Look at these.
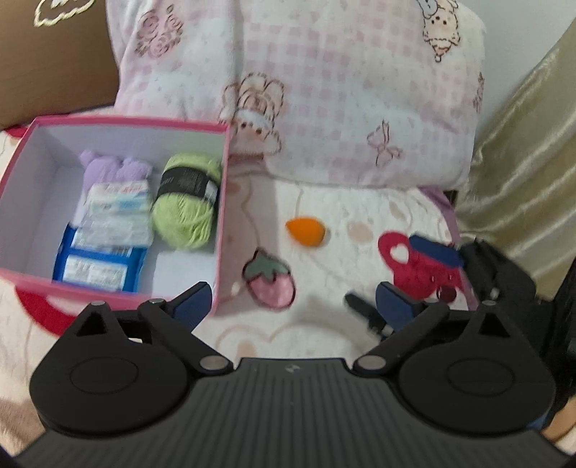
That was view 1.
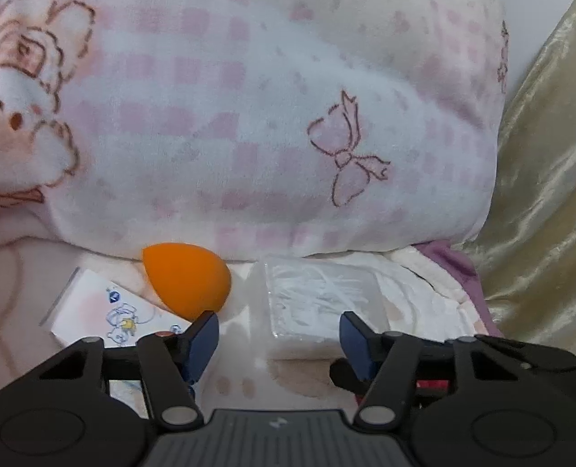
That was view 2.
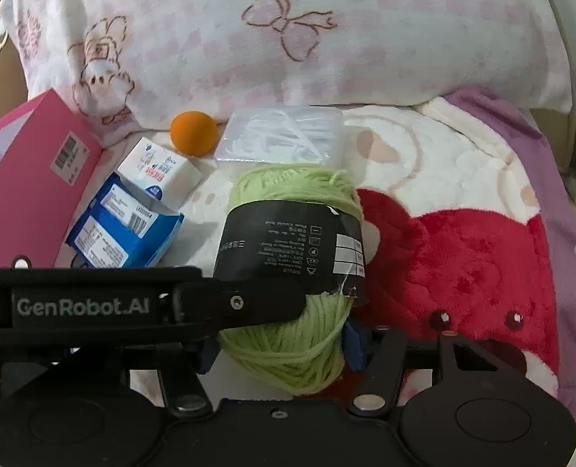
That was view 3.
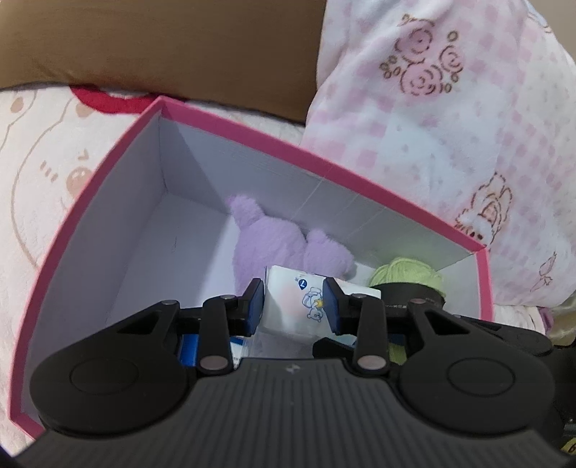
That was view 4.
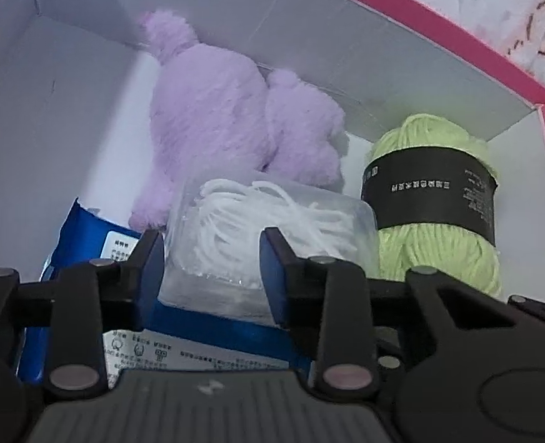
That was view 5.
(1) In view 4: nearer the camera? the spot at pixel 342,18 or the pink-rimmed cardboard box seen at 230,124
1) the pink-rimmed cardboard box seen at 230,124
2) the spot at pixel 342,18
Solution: 1)
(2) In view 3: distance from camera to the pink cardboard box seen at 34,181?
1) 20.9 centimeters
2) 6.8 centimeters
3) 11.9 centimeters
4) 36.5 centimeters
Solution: 1)
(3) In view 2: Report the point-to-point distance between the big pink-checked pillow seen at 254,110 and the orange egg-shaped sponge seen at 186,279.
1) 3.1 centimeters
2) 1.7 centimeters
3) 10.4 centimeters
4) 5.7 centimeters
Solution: 3)
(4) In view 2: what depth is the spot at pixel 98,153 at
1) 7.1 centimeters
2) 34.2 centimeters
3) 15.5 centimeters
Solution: 3)
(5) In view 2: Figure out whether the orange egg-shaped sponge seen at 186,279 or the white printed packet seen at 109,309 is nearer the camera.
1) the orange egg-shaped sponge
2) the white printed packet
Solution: 2)
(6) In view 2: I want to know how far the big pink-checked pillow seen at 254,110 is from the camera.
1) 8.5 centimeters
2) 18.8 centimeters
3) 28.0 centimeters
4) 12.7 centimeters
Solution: 2)
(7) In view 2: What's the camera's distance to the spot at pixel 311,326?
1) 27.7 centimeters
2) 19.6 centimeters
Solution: 2)
